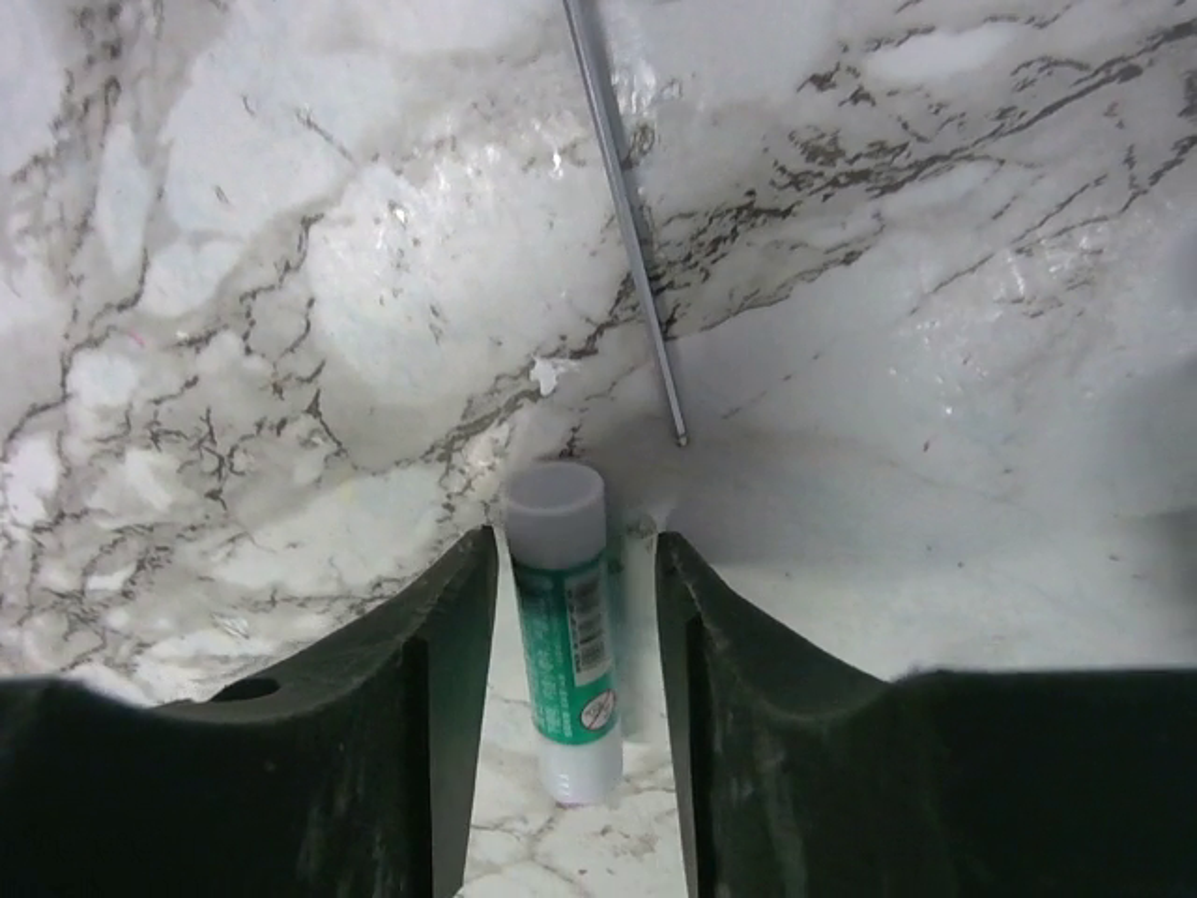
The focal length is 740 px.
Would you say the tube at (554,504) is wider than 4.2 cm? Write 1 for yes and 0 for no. 0
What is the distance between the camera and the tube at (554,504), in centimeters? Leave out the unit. 13.6
